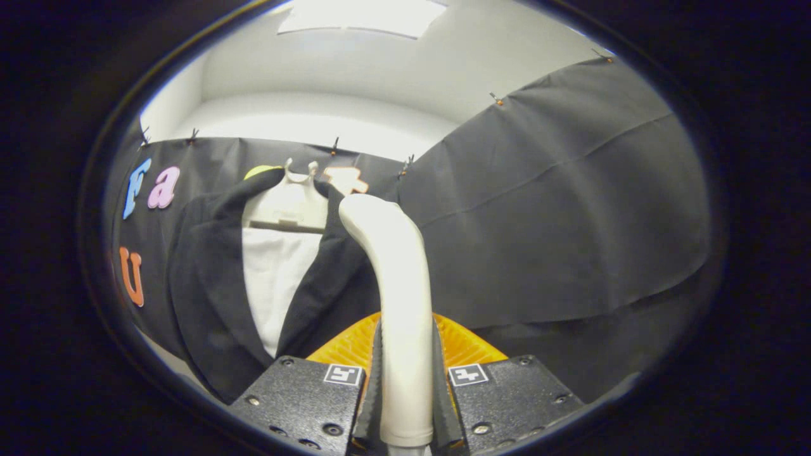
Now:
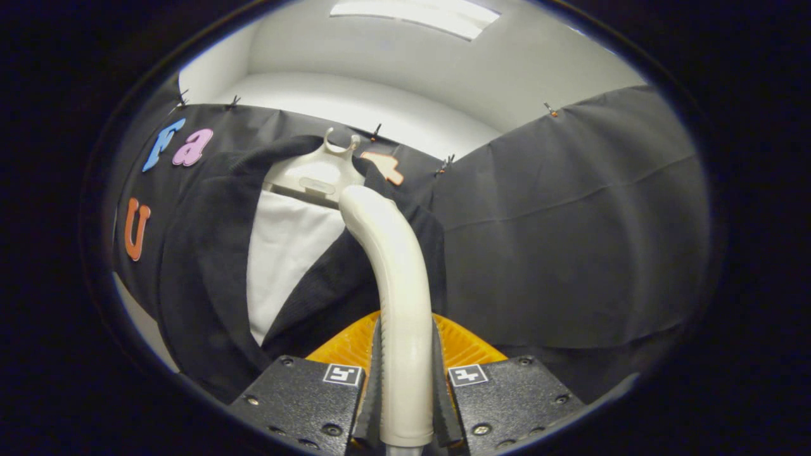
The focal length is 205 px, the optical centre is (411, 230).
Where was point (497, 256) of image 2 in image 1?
[467, 246]
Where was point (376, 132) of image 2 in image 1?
[335, 145]
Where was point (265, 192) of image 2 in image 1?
[245, 229]
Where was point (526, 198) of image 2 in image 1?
[483, 188]
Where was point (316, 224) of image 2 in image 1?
[295, 249]
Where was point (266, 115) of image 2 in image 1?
[227, 145]
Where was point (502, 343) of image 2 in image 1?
[488, 324]
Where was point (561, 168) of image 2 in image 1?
[512, 154]
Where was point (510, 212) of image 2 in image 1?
[471, 203]
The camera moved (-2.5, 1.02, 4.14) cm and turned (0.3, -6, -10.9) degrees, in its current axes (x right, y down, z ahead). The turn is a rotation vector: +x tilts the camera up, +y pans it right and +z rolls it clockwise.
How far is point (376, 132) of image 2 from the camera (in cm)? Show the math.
In image 1: (335, 145)
Lens distortion: too large to triangulate
Depth ≈ 85.5 cm
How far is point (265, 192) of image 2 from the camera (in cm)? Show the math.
In image 1: (245, 229)
Lens distortion: too large to triangulate
Depth ≈ 19.4 cm
